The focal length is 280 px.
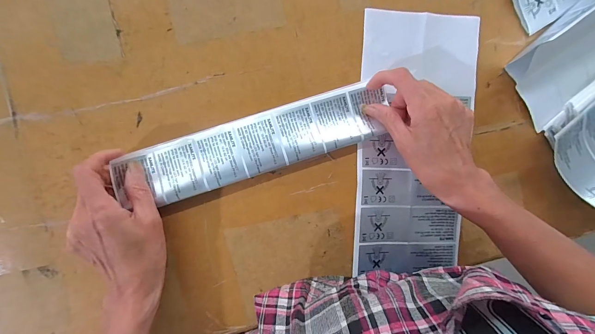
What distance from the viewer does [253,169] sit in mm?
283

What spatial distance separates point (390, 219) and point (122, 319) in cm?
28.3

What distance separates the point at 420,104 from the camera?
0.245 metres

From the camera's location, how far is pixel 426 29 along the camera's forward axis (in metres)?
0.298

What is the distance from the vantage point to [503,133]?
0.326 meters

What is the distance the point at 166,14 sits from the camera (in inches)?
10.67

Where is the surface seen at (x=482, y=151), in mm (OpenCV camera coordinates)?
(218, -18, 325)

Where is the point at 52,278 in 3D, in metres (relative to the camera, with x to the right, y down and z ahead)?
(-0.249, 0.114, 0.282)

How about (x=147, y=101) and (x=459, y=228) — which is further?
(x=459, y=228)

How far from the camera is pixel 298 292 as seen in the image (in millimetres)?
240

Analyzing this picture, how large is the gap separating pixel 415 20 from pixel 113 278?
38.8 cm

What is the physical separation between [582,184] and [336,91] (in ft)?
0.972

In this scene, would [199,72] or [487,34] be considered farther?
[487,34]

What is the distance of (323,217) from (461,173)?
142 millimetres

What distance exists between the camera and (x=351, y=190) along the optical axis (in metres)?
0.304

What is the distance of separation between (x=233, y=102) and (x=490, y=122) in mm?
292

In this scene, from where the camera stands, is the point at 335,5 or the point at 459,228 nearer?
the point at 335,5

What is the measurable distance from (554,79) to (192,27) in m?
0.403

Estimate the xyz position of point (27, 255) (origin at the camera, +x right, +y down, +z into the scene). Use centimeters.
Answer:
(-27.0, 8.8, 27.6)

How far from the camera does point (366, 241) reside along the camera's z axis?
310 millimetres

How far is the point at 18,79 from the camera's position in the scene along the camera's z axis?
25.9 cm
